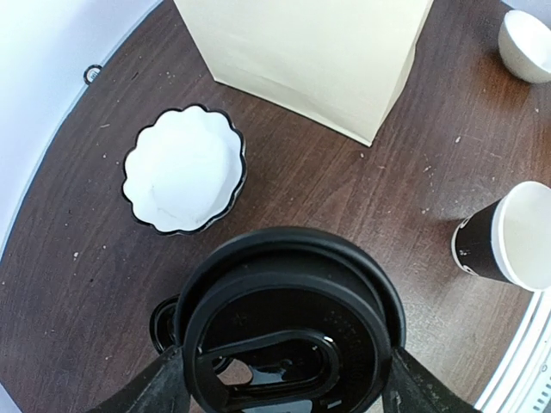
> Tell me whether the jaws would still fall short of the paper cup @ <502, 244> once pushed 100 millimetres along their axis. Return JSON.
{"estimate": false}
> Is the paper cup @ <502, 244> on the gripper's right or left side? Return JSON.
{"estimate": "right"}
